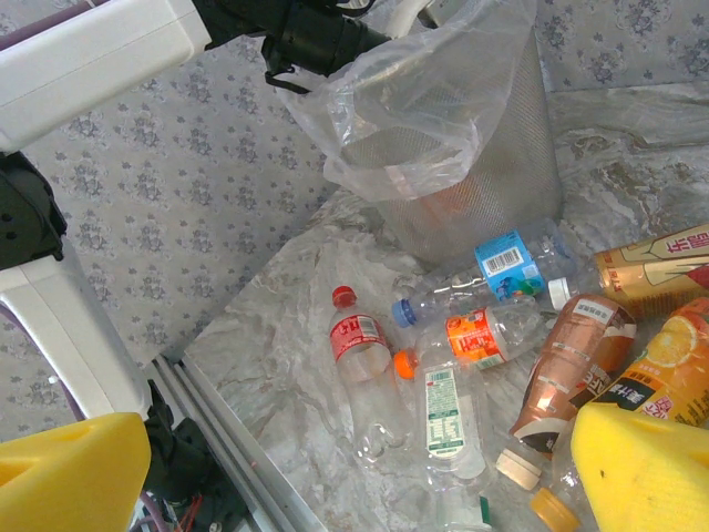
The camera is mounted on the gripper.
- After rotating the image 180 degrees, is the white cap at (x=513, y=466) on the right or left of the tall orange juice bottle at (x=663, y=385)?
- Right.
- If the camera were level and pointing due north, would the white cap at (x=513, y=466) be toward the east or west?
- East.
- In a coordinate system for this image where y increases upward, would the white cap at (x=513, y=466) get a higher y value than the tall orange juice bottle at (x=663, y=385)?
- No.
- After mirroring the image left-to-right, is the tall orange juice bottle at (x=663, y=385) on the left or right side?
- Left.
